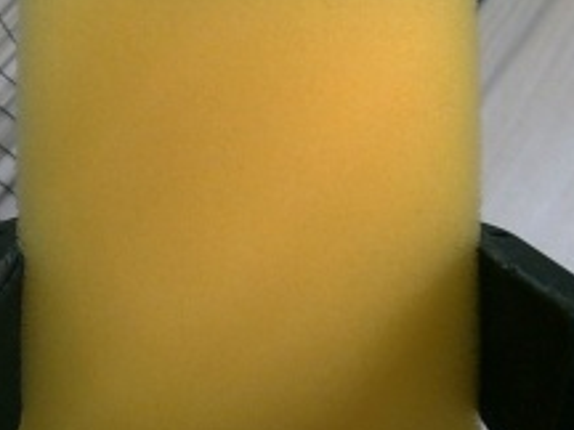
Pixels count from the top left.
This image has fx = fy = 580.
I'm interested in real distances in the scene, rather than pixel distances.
What's the distance between point (288, 213) and point (83, 399)? Round it. approx. 4 centimetres
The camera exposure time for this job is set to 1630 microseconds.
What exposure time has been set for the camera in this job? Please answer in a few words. 1630 microseconds
Tell me how far it is between the sponge seen at (251, 240) and point (35, 57). Round it. approx. 4 centimetres
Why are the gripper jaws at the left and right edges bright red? They are not red; they are black.
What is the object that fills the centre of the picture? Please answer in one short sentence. It is a block of yellow, foam-like material resembling a sponge.
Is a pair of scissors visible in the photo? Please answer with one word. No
Which is closer to the camera if you compare the sponge seen at (251, 240) and point (484, 14)? the sponge seen at (251, 240)
